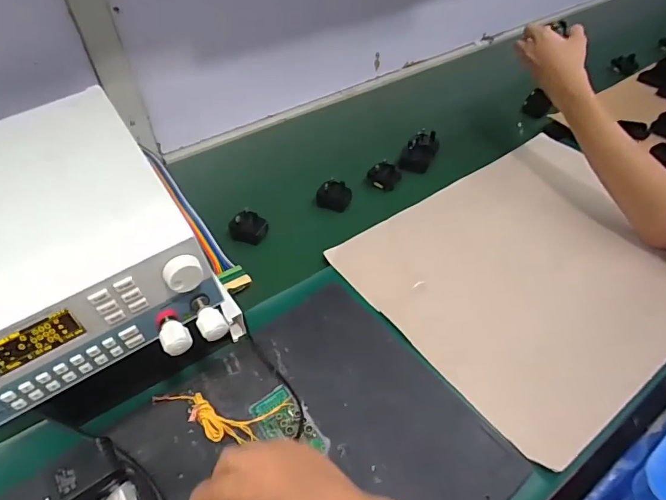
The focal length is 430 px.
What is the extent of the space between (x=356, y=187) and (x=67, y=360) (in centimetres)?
51.9

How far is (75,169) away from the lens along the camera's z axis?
0.46 m

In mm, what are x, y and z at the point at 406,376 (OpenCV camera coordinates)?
(80, 136, 473)

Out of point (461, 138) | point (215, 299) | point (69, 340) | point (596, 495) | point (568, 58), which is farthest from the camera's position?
point (461, 138)

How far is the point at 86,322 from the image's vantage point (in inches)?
12.98

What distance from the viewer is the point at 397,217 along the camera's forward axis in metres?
0.65

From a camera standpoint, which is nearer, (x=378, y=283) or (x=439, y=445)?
(x=439, y=445)

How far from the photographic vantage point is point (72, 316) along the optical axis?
32.2cm

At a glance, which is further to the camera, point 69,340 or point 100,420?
point 100,420

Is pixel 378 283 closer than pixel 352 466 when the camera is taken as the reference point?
No

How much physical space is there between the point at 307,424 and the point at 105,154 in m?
0.35

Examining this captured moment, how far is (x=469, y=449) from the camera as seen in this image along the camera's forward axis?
421 mm

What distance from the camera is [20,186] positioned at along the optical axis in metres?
0.43

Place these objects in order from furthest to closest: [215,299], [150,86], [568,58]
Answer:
[150,86]
[568,58]
[215,299]

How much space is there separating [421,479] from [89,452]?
0.29m

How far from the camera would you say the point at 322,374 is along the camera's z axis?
471 millimetres

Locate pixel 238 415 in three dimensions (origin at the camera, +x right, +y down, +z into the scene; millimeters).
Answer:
(-97, 169, 444)

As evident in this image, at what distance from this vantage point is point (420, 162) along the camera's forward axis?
75.0 cm

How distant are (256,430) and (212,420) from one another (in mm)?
45

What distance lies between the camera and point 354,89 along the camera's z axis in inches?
39.27

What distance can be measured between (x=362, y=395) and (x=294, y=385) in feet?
0.24

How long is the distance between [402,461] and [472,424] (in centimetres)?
8.0

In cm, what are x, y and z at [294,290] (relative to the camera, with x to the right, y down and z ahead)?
(-4.9, 5.2, 55.3)
